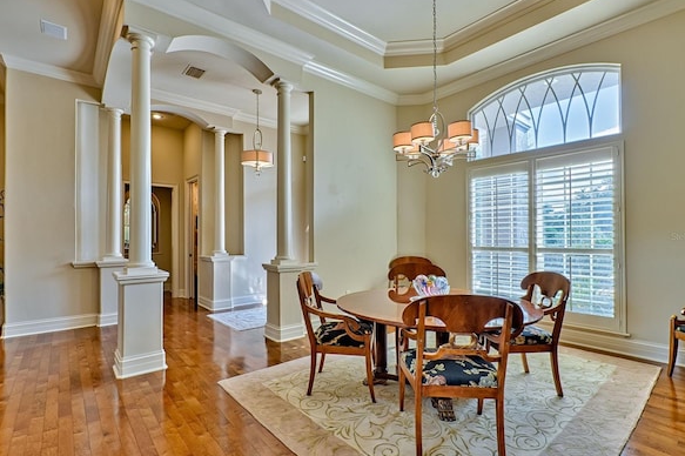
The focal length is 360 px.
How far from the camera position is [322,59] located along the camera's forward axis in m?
4.43

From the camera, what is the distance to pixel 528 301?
2.95 m

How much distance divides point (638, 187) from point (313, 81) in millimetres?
3736

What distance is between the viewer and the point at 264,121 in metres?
6.52

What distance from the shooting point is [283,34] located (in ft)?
12.6

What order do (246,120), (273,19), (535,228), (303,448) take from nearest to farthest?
1. (303,448)
2. (273,19)
3. (535,228)
4. (246,120)

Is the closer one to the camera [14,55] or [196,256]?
[14,55]

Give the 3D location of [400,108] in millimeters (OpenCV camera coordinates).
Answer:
(894, -1855, 5599)

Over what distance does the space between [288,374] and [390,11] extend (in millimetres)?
3804

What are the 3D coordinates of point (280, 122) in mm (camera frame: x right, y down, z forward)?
(-759, -1273, 4333)

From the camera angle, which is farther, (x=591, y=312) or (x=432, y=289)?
(x=591, y=312)

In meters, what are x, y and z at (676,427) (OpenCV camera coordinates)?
(2.07, 1.24, 2.21)

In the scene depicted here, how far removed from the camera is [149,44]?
3.25 m

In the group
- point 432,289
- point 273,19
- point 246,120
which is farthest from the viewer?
point 246,120

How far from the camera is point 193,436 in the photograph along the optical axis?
207cm

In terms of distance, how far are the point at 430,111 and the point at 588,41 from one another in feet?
6.67

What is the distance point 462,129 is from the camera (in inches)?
108

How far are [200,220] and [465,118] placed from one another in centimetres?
464

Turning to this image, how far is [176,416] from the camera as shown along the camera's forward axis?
7.55 feet

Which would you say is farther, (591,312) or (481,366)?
(591,312)

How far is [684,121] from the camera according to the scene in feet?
10.8

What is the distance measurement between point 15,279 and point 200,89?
3388 millimetres

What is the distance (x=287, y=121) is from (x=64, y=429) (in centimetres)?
350
